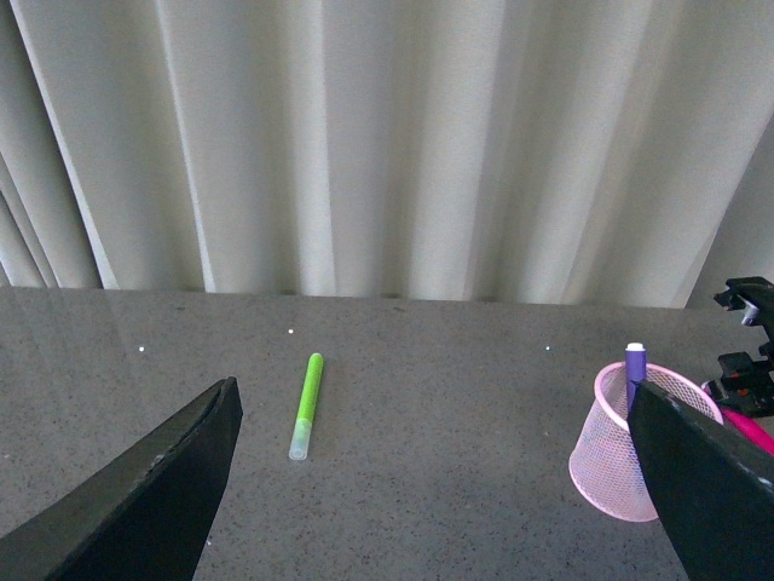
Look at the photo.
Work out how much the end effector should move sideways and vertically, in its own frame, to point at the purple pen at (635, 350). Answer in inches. Right 7.6 in, down 6.4 in
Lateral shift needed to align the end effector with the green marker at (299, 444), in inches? Left 3.4 in
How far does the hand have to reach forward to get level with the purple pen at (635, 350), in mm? 237 mm
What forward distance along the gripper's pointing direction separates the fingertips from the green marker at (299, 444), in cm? 23.0 cm
